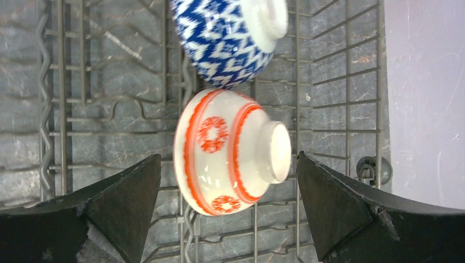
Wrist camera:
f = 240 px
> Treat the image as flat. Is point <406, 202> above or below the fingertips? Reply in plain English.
In the image, point <406, 202> is below the fingertips.
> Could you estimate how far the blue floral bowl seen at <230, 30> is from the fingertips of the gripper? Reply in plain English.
Measured at the fingertips, my distance to the blue floral bowl seen at <230, 30> is 9.1 cm.
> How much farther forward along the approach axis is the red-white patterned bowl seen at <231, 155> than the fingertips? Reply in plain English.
The axial distance from the jaws to the red-white patterned bowl seen at <231, 155> is 1.0 cm.
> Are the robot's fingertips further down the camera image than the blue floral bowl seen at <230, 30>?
Yes.
